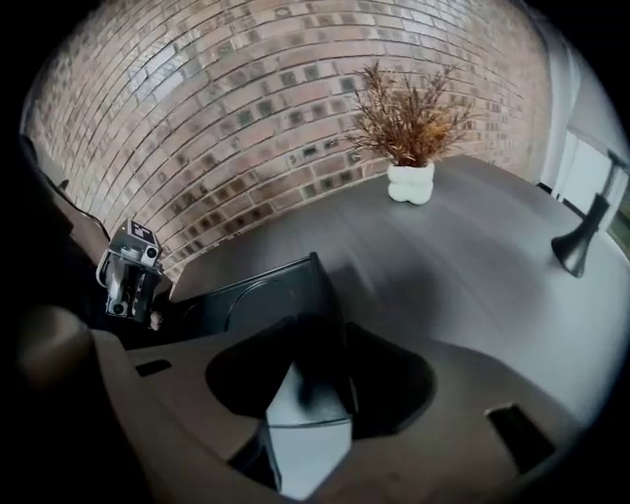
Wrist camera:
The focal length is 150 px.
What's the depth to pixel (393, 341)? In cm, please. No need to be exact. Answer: 14cm
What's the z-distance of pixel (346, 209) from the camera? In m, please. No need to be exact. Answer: 0.36m
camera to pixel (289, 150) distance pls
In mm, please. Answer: 435mm
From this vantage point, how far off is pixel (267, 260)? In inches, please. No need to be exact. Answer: 12in
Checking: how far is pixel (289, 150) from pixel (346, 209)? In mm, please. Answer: 290mm
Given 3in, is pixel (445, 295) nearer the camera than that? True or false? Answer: false
